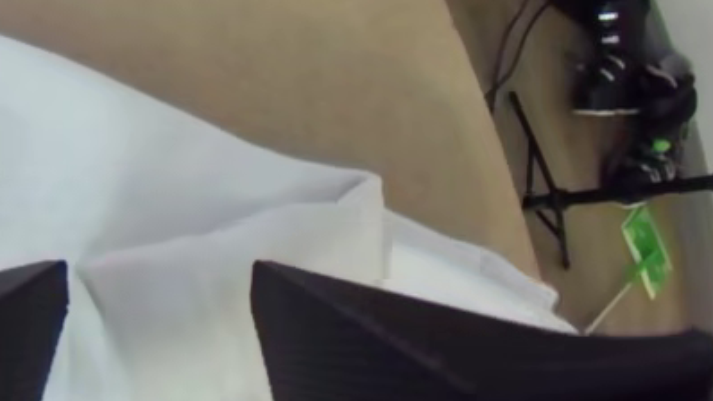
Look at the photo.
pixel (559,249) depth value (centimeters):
137.3
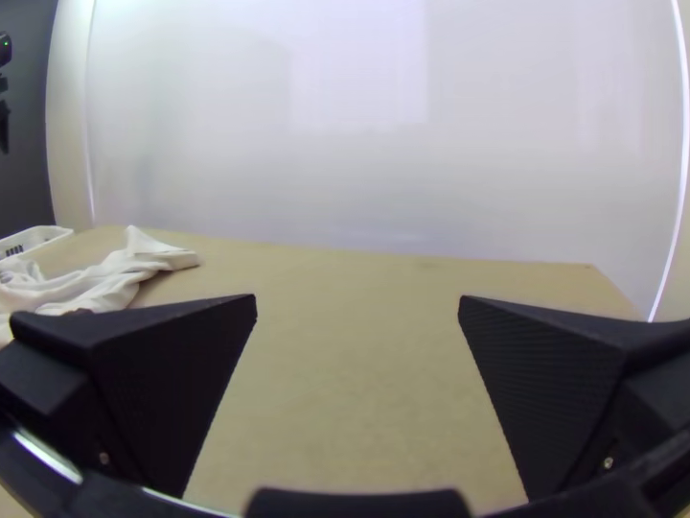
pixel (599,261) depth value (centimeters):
56.3
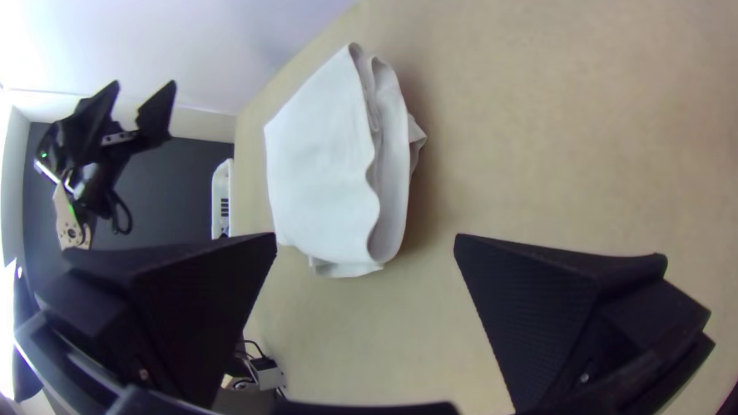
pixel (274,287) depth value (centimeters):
54.9
